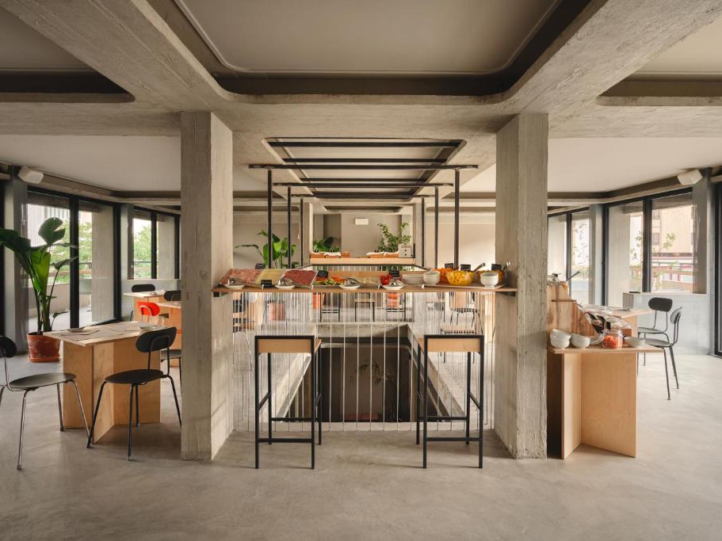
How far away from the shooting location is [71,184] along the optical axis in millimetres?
7617

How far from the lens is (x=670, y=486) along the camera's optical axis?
2790 millimetres

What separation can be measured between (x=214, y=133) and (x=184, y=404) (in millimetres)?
2212

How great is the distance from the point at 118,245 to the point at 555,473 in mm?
9891

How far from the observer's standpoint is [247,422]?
3.86m

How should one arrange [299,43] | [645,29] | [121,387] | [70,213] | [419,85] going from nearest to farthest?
[645,29] < [299,43] < [419,85] < [121,387] < [70,213]

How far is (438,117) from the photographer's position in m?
3.37

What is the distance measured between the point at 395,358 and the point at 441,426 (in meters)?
4.18

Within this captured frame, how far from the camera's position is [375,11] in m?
2.34

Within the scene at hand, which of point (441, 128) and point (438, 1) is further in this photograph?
point (441, 128)

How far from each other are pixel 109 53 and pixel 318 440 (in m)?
3.13

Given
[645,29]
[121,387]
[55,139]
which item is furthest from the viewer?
[55,139]

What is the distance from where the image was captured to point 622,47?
222 centimetres

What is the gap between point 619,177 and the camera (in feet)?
24.3

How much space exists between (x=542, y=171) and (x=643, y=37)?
1202 millimetres

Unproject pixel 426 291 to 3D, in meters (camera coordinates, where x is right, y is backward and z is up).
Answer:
(0.58, -3.51, -0.19)

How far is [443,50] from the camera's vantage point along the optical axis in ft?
9.14

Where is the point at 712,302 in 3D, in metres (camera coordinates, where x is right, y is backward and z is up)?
(5.69, -6.43, -0.53)

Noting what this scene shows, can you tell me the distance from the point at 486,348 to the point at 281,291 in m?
4.45

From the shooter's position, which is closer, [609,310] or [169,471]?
[169,471]

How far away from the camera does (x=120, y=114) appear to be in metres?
3.37

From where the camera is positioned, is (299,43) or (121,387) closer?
(299,43)

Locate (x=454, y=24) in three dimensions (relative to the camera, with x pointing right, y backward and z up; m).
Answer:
(0.58, -2.48, 1.51)
